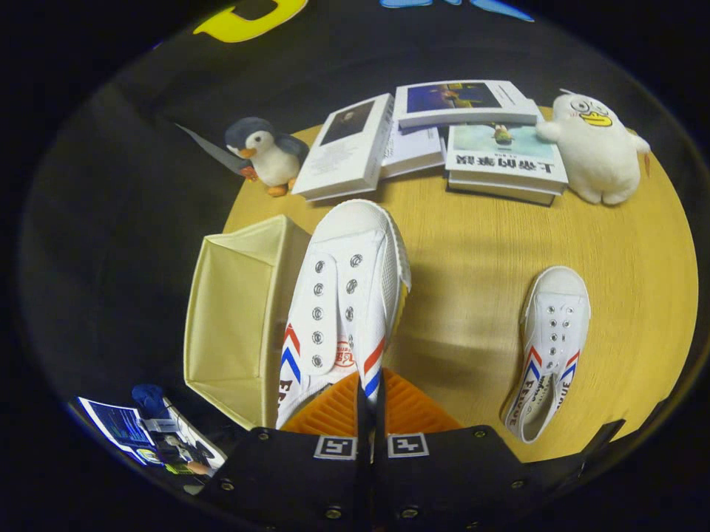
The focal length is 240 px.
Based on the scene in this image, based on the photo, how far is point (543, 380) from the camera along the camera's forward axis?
17.5cm

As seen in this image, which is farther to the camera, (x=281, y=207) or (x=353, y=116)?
(x=281, y=207)

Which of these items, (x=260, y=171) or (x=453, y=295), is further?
(x=260, y=171)

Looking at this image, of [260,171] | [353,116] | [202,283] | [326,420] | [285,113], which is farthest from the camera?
[285,113]

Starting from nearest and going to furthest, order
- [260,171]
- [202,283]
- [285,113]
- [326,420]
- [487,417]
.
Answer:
1. [326,420]
2. [487,417]
3. [202,283]
4. [260,171]
5. [285,113]

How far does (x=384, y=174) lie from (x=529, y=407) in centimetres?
44.3

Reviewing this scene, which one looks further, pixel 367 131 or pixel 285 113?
pixel 285 113

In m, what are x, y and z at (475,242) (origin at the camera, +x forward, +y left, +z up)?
(0.316, -0.171, 0.040)

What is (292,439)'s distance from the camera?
0.061m

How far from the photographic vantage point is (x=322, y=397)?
102mm

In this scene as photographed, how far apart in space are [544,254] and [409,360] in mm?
259

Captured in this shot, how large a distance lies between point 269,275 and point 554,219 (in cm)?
50.7

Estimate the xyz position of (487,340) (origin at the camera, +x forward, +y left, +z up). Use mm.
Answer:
(269, -171, -112)

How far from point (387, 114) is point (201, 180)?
2.970ft

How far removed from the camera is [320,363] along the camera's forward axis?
0.136m

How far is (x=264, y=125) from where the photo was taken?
0.385 metres

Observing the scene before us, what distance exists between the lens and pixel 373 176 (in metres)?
0.346

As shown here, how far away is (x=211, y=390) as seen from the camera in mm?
273

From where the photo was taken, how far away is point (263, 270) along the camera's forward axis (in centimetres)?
44.2

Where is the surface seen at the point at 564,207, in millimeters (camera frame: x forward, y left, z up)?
(257, -315, 108)

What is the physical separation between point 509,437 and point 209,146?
1488 millimetres

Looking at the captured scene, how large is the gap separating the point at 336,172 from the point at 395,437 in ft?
1.280

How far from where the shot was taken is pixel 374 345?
0.118m
